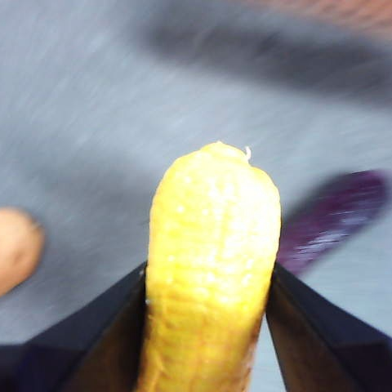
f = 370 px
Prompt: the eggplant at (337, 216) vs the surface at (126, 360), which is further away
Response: the eggplant at (337, 216)

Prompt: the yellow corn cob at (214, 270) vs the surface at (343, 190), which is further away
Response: the surface at (343, 190)

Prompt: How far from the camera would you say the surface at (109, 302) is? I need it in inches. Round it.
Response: roughly 4 inches

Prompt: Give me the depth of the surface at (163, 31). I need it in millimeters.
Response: roughly 387 millimeters

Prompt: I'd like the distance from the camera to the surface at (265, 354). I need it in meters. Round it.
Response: roughly 0.28 meters

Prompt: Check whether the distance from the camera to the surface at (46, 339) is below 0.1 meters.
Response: yes

